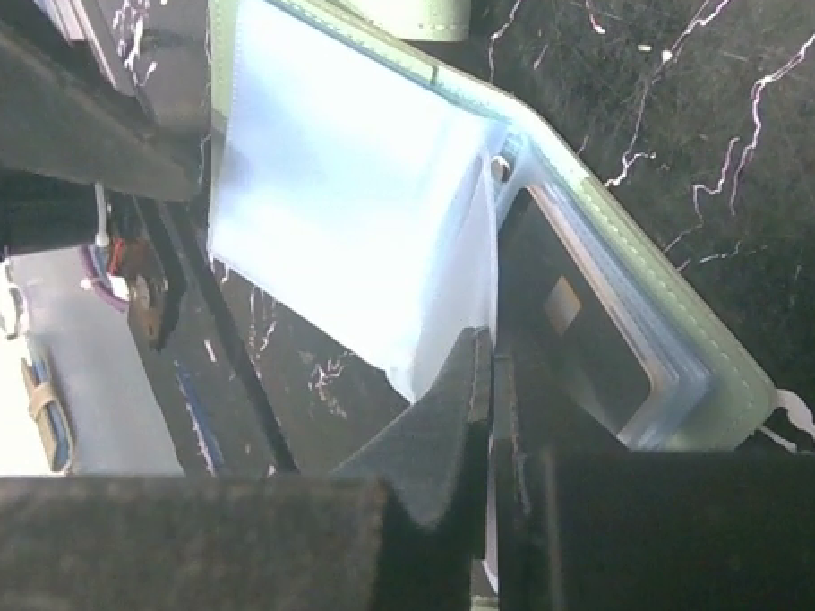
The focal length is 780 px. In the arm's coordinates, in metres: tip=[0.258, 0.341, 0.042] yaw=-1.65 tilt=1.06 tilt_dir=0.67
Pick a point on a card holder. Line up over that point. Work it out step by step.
Card holder: at (708, 405)
Spot straight below the gripper: (578, 321)
Error right in the picture ≈ 0.030 m
Error up in the picture ≈ -0.011 m
Picture right, in the arm's axes = (cos(yaw), sin(yaw)) = (cos(-1.65), sin(-1.65)) = (-0.079, -0.997)
Picture up, in the arm's axes = (-sin(yaw), cos(yaw)) = (0.997, -0.079)
Move = error right * picture right + error up * picture up = 0.030 * (-0.079, -0.997) + (-0.011) * (0.997, -0.079) = (-0.013, -0.029) m
Target = tip + move = (0.258, 0.341) + (-0.013, -0.029) = (0.245, 0.312) m
Length of the move = sqrt((-0.013)^2 + (-0.029)^2) = 0.032 m
Lined up to begin with (within 0.02 m)? 0.032 >= 0.02, so no
